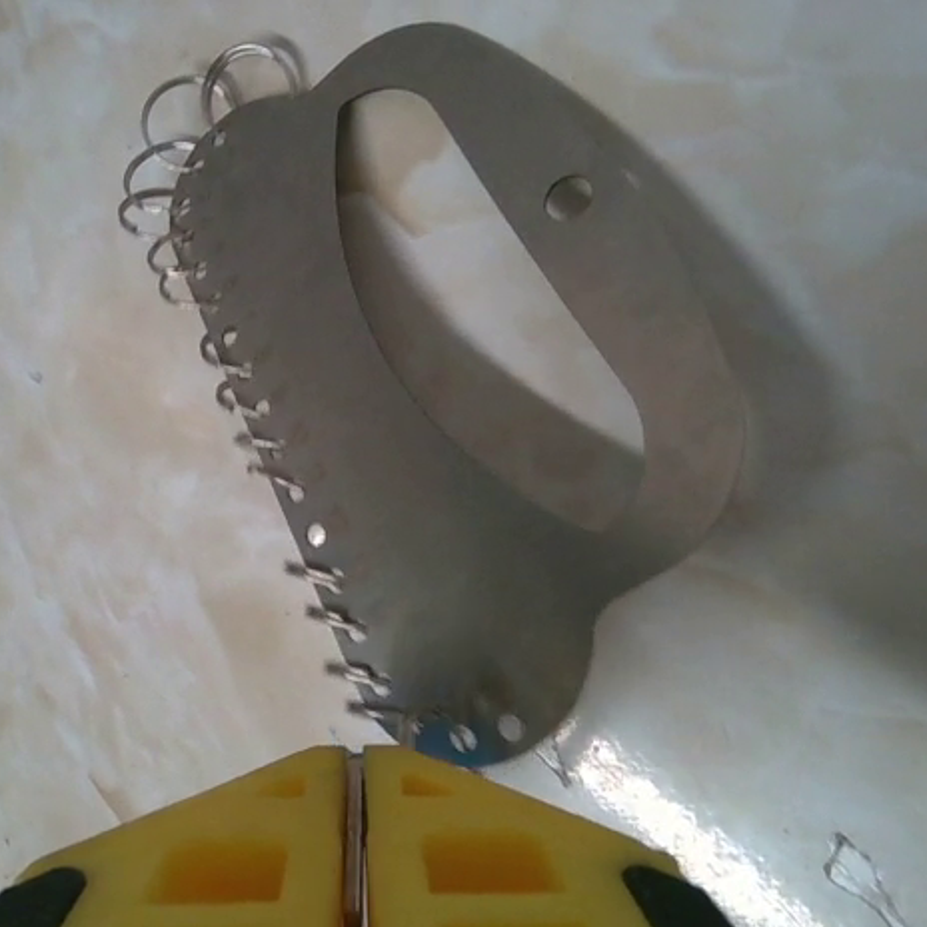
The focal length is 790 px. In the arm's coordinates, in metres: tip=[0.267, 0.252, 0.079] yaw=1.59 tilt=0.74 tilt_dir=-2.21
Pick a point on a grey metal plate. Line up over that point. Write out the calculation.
Grey metal plate: pixel (478, 594)
Spot straight below the gripper: (544, 678)
Offset right in the image ≈ -0.013 m
Offset up in the image ≈ 0.014 m
Image right, in the arm's axes = (cos(yaw), sin(yaw)) = (cos(1.59), sin(1.59)) = (-0.019, 1.000)
Image up, in the arm's axes = (-sin(yaw), cos(yaw)) = (-1.000, -0.019)
Move = offset right × image right + offset up × image up = -0.013 × (-0.019, 1.000) + 0.014 × (-1.000, -0.019) = (-0.014, -0.013) m
Goal = tip + move = (0.267, 0.252) + (-0.014, -0.013) = (0.253, 0.239) m
Distance to move = √((-0.014)² + (-0.013)²) = 0.019 m
Already lined up (within 0.02 m)? 0.019 < 0.02, so yes
